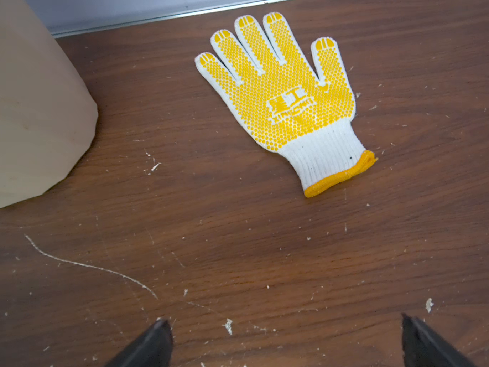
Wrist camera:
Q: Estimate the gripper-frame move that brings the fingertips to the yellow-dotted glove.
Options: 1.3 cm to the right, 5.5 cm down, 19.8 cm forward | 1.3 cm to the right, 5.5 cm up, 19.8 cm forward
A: 1.3 cm to the right, 5.5 cm up, 19.8 cm forward
